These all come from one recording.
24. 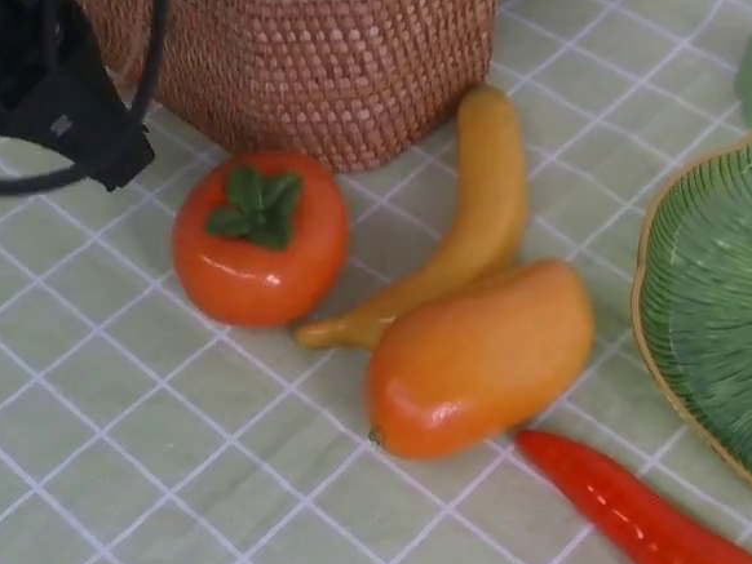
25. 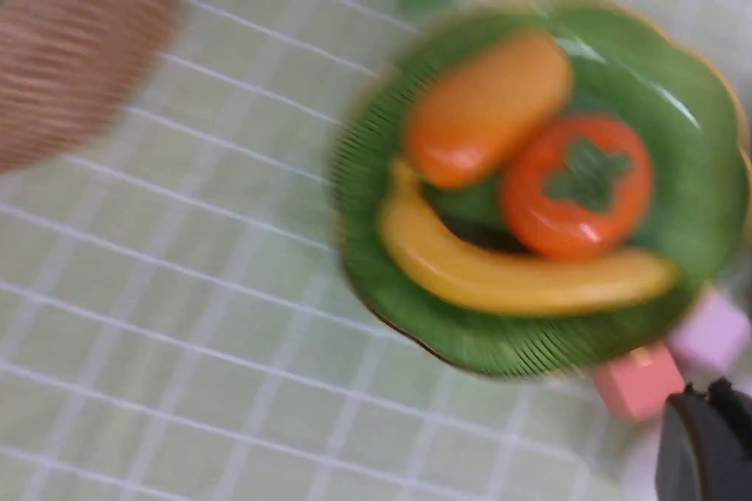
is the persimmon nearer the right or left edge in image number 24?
left
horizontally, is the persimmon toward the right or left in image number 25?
right
